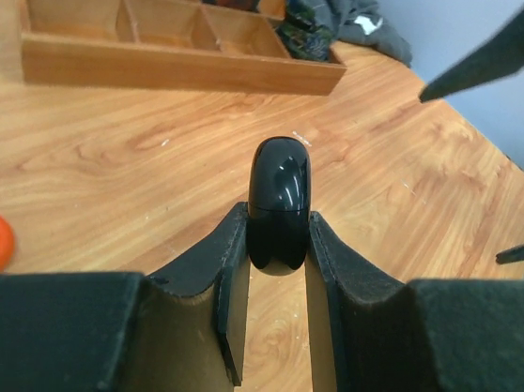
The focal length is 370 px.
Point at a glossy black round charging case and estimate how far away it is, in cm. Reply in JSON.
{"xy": [279, 200], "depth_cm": 11.2}
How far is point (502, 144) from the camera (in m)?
0.718
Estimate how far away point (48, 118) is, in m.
0.295
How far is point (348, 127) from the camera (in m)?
0.477
